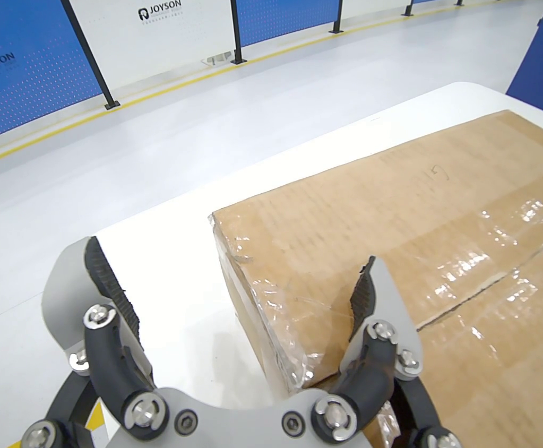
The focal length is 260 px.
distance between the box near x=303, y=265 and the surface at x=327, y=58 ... 11 feet
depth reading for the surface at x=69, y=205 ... 5 feet
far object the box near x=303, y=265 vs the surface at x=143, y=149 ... The surface at x=143, y=149
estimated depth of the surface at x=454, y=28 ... 12 feet
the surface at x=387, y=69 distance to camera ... 9 feet
